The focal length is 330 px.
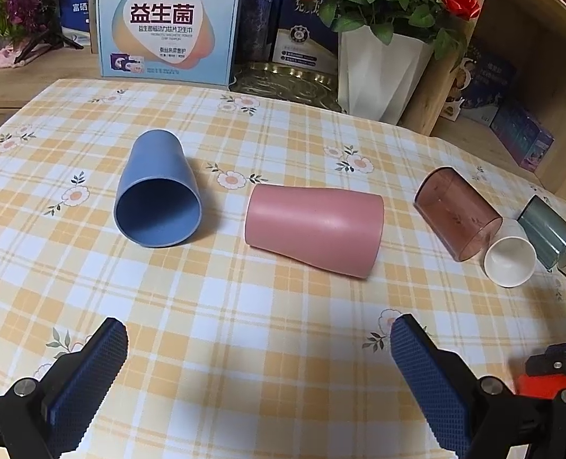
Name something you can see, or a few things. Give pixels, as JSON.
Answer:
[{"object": "red cup", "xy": [542, 383]}]

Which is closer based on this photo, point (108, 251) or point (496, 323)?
point (108, 251)

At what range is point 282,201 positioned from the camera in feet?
0.830

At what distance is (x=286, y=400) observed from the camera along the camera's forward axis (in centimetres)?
20.3

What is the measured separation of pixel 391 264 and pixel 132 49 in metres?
0.570

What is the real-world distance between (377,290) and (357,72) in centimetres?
37.1

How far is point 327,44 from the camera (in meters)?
0.658

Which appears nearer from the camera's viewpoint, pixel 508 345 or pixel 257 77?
pixel 508 345

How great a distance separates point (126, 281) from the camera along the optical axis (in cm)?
23.7

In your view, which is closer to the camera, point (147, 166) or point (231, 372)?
point (231, 372)

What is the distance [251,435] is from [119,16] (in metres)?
0.648

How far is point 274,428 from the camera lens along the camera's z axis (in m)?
0.188

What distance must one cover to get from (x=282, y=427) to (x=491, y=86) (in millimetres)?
901

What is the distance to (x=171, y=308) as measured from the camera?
0.231 meters

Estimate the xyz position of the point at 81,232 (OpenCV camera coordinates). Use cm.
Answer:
(-18.2, 0.3, 25.7)

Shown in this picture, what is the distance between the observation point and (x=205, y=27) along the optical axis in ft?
1.573

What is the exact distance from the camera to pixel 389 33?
1.190 ft

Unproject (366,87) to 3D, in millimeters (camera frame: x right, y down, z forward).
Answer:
(142, -234, 493)
